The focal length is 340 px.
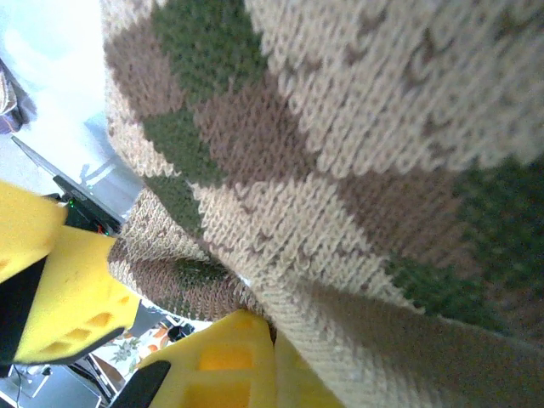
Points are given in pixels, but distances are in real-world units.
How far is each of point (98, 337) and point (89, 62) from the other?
0.354ft

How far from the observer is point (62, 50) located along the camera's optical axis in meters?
0.113

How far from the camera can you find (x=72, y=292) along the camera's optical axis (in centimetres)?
13.0

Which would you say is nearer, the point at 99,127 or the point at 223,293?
the point at 223,293

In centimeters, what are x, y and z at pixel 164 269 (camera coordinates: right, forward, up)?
(-3.1, 9.8, -1.9)

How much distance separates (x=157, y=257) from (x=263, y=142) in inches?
2.42

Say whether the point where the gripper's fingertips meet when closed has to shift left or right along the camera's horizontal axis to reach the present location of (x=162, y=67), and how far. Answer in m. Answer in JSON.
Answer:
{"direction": "left", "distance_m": 0.020}

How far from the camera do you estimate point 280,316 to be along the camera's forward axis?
62 millimetres

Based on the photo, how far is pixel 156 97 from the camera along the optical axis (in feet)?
0.200

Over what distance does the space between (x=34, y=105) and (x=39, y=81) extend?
0.242 feet

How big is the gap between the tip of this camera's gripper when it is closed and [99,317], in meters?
0.085

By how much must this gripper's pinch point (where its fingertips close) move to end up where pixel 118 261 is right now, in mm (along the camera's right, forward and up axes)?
(-50, 13, 15)

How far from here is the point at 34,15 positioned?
0.108 meters

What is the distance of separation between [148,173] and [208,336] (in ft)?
0.126

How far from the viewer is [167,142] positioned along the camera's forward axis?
6.5 centimetres

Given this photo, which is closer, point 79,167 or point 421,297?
point 421,297

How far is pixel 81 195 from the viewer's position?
0.452m

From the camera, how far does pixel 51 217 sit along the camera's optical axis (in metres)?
0.098

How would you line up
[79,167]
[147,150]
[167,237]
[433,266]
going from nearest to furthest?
1. [433,266]
2. [147,150]
3. [167,237]
4. [79,167]

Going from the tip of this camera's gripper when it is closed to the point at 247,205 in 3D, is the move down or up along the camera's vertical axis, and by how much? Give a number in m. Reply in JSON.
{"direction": "up", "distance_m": 0.033}

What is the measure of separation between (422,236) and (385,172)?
1.0 cm

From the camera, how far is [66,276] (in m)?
0.133

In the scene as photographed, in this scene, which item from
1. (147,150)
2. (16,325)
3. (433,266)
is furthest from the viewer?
(16,325)

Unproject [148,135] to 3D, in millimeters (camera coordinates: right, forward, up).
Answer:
(-25, 68, 14)

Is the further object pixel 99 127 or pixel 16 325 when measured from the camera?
pixel 99 127

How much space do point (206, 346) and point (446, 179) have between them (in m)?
0.056

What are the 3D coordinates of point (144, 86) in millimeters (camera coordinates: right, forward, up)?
(-23, 61, 22)
